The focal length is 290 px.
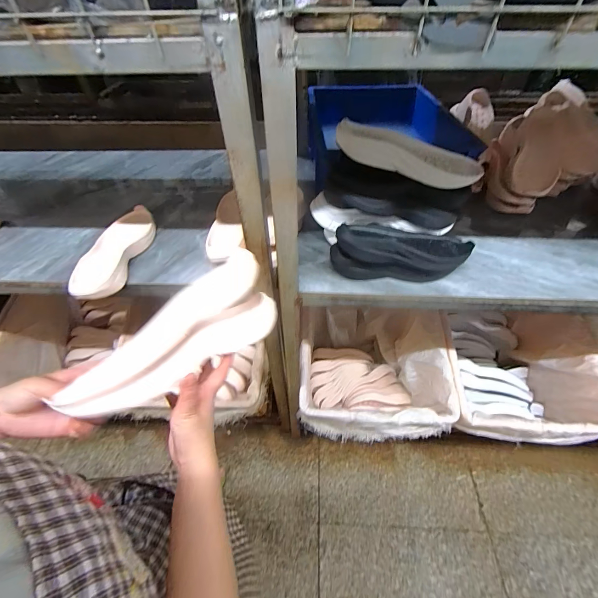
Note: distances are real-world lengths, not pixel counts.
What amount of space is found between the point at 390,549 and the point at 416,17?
1.412 m

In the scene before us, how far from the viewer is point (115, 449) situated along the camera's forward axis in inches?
51.07

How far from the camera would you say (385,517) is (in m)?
1.114

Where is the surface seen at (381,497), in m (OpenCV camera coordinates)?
(0.325, 0.777, 1.154)

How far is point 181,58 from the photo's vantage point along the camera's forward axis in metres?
0.321

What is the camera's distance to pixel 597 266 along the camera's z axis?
625 millimetres

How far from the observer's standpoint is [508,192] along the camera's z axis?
0.704 meters

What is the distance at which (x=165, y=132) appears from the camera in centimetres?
169.9

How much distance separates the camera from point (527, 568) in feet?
3.366

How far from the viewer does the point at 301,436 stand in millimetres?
1289

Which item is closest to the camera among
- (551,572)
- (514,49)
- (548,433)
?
(514,49)

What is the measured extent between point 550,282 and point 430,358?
43.5cm

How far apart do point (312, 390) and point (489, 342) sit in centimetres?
77.2

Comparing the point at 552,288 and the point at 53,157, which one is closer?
the point at 552,288

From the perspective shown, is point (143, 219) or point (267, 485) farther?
point (267, 485)

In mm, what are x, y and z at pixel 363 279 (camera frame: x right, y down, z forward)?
(131, -40, 599)

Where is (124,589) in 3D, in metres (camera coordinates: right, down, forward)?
(-0.135, 0.224, 0.228)

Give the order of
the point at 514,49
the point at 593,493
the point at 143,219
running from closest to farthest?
the point at 514,49 → the point at 143,219 → the point at 593,493

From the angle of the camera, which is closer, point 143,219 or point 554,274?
point 554,274

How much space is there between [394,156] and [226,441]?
1.253 m

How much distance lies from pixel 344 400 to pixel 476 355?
0.586 m

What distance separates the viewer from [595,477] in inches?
46.75

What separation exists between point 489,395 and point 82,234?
52.71 inches
